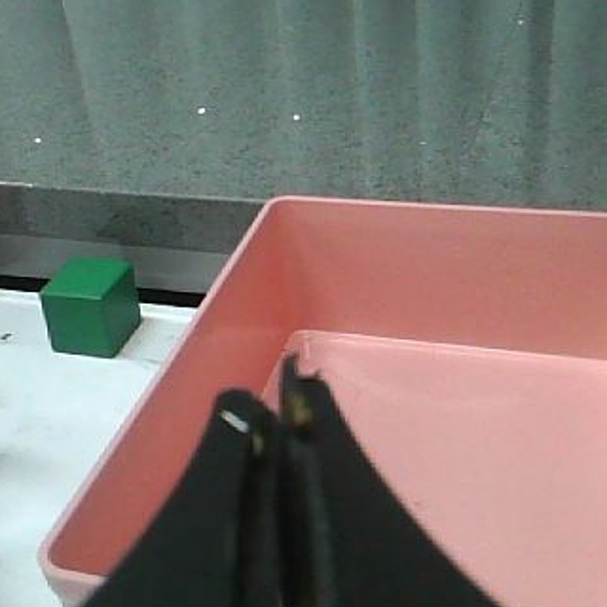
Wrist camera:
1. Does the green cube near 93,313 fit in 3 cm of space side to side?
no
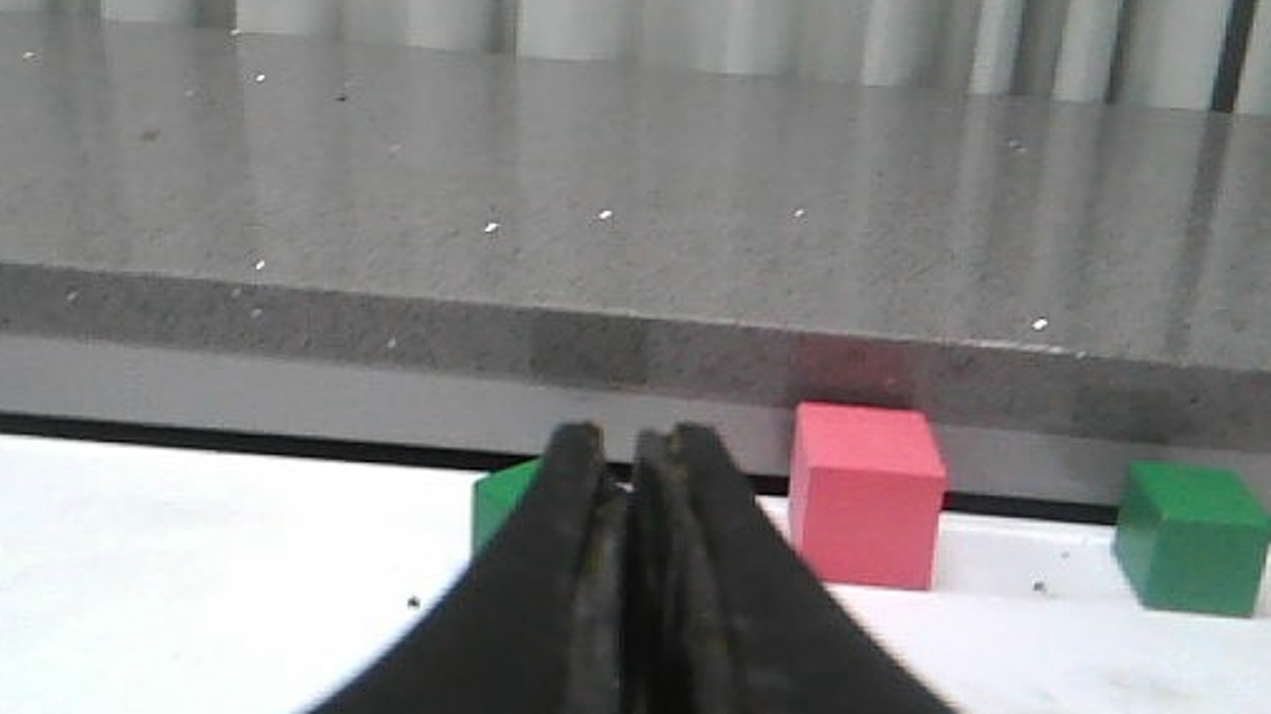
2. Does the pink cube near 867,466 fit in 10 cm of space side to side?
yes
